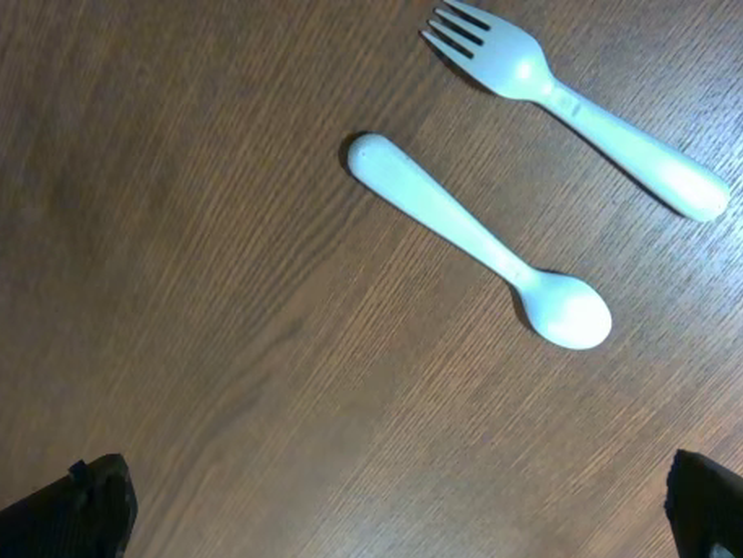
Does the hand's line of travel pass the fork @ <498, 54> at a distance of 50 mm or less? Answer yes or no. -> No
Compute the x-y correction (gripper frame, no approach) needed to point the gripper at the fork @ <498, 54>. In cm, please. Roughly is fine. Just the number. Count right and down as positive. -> [4, -7]
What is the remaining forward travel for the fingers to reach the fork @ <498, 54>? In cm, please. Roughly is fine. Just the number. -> 17
